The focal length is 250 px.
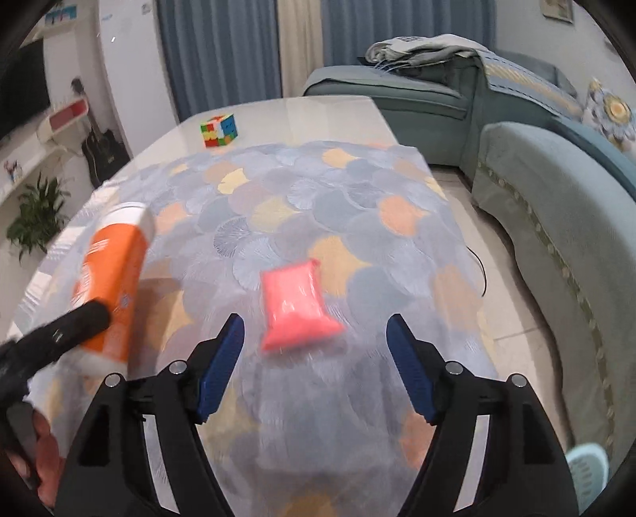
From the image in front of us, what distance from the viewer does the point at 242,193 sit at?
0.902ft

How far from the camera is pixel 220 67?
1390mm

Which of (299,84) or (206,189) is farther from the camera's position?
(299,84)

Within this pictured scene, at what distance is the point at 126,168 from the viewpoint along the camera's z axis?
18.24 inches

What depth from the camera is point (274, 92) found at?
1.61 m

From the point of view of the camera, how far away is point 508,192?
63.1cm

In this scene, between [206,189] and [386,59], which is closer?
[206,189]

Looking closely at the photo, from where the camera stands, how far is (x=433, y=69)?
80.7 centimetres

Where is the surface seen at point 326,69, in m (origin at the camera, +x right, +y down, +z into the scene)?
(0.050, -1.160, 1.178)

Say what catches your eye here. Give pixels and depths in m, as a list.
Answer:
- pink packet (296, 308): 0.149 m

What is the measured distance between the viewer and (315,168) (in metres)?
0.30

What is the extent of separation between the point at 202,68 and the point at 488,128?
2031 millimetres

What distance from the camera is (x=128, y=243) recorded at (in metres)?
0.12

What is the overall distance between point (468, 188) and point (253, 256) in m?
1.11

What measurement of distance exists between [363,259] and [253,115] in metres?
0.61

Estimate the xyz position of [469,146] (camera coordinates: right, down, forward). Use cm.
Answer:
(67.2, -49.6, 85.4)

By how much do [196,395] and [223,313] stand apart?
0.374 feet

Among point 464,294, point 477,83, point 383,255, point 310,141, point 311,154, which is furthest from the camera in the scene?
point 477,83
